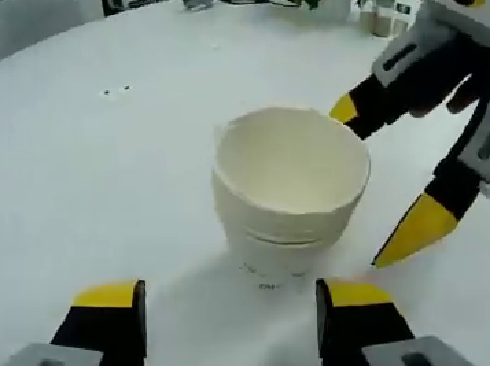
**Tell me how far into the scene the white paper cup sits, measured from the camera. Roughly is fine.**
156mm

